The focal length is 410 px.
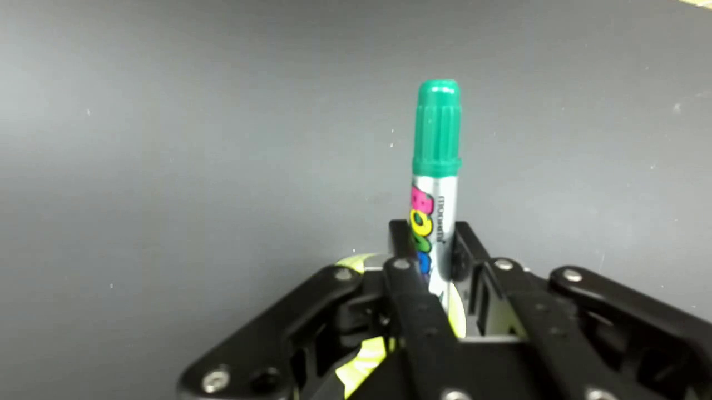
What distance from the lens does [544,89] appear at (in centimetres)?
38.2

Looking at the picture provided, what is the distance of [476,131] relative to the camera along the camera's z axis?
0.364 m

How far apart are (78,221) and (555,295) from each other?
0.317 meters

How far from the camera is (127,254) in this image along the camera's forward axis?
30.1 centimetres

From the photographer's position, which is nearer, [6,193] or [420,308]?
[420,308]

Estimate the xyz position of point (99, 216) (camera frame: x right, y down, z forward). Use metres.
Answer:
(-0.191, 0.011, 0.300)

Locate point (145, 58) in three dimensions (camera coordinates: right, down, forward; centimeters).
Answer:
(-16.5, -11.1, 31.5)

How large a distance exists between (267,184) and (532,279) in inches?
9.43

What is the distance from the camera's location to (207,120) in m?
0.319

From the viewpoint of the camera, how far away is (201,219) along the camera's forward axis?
31.3 cm

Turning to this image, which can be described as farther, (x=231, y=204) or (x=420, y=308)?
(x=231, y=204)

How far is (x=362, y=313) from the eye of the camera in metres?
0.120

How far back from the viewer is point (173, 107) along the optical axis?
31.6cm

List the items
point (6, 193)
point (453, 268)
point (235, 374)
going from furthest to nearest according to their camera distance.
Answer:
point (6, 193) → point (453, 268) → point (235, 374)

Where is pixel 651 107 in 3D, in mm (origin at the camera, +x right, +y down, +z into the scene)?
(289, -94, 405)

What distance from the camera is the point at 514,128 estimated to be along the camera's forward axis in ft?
1.222

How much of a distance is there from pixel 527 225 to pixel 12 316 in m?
0.404

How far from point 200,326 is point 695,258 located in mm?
455

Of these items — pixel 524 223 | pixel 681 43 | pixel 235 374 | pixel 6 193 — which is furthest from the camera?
pixel 681 43

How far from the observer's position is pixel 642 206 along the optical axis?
15.37 inches

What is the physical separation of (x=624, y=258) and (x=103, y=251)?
0.442 meters

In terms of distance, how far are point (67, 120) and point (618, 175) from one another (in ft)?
1.544

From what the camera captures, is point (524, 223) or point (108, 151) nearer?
point (108, 151)
